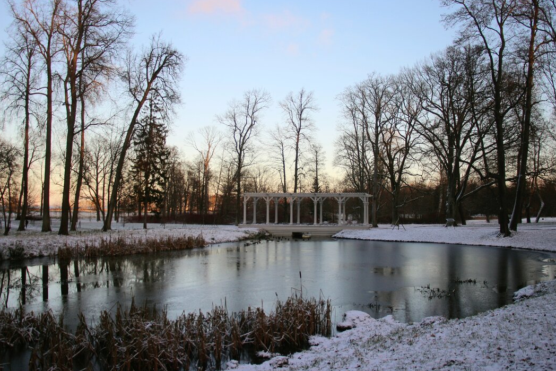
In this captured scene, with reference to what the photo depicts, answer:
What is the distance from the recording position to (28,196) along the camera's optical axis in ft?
145

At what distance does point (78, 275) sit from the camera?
481 inches

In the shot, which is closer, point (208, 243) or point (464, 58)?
point (208, 243)

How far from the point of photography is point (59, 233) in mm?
19238

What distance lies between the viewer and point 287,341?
632 centimetres

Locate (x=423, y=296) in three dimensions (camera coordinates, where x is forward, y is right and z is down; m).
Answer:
(9.39, 3.36, 2.57)

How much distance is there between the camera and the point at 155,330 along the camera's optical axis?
5.76 m

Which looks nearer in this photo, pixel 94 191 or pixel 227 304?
pixel 227 304

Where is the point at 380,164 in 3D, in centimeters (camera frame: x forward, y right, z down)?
(3991, 1016, -205)

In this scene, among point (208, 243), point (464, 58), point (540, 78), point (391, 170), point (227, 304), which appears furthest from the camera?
point (391, 170)

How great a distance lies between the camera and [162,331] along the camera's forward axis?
571 centimetres

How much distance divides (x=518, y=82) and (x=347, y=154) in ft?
65.5

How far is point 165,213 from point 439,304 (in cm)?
4902

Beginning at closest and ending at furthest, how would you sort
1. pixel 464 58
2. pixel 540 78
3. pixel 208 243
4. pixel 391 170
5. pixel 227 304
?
pixel 227 304 < pixel 540 78 < pixel 208 243 < pixel 464 58 < pixel 391 170

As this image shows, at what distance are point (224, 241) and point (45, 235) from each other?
33.8 ft

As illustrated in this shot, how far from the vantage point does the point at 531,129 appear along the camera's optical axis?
77.3ft

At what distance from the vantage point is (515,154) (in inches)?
1324

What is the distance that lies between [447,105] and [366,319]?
91.6ft

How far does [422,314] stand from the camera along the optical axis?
25.2 ft

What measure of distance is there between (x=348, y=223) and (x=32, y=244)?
29.7 m

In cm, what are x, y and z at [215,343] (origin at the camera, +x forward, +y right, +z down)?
(576, -90, 225)

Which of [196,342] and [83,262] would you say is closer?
[196,342]

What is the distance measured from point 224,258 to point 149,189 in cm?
2267
